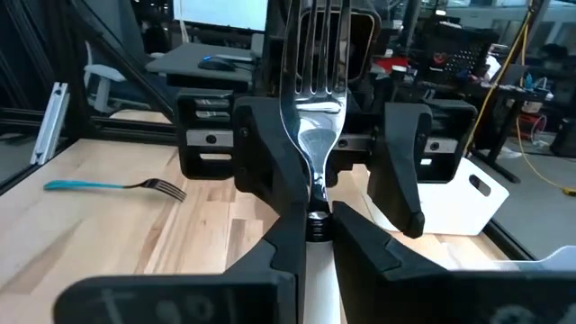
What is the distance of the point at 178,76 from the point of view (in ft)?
3.037

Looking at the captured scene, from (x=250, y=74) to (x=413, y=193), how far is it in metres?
0.934

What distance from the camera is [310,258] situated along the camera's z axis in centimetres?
9.7

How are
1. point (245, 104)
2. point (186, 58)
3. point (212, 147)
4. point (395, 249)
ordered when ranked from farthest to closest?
1. point (186, 58)
2. point (212, 147)
3. point (245, 104)
4. point (395, 249)

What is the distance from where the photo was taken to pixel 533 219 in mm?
2158

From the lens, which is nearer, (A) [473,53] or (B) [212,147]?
(B) [212,147]

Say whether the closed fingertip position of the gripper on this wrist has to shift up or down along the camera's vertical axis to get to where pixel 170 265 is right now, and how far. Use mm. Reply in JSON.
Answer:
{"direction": "down", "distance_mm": 100}

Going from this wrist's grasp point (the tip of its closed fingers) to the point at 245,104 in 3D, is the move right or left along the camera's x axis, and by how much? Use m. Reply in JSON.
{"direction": "left", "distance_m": 0.036}

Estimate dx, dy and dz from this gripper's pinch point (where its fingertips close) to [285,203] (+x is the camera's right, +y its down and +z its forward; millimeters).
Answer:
(-14, -2, 12)

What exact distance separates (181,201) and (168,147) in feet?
0.643

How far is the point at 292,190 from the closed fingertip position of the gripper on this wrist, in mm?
15

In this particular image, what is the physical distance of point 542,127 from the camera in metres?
3.514

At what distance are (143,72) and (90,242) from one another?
0.323 m

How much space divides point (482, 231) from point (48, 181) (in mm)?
693

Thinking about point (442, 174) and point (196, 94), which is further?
point (442, 174)

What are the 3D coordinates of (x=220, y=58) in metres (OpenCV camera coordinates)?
(-0.267, -0.380, 1.068)

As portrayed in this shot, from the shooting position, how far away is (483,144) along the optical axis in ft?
9.786

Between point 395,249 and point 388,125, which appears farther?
point 388,125

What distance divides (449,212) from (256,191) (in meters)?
0.371

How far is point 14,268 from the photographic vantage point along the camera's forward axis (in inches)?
12.06

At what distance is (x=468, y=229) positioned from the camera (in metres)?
0.455

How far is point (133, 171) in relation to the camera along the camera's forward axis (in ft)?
1.635

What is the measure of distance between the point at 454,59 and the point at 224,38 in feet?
6.654

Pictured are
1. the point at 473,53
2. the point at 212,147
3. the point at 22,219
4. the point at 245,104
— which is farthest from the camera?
the point at 473,53

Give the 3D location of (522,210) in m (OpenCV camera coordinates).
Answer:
(1.785, 0.368, 2.259)

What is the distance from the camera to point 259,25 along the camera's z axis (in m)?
2.760

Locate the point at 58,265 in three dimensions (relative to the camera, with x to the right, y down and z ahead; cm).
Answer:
(-25.6, 11.3, 31.7)
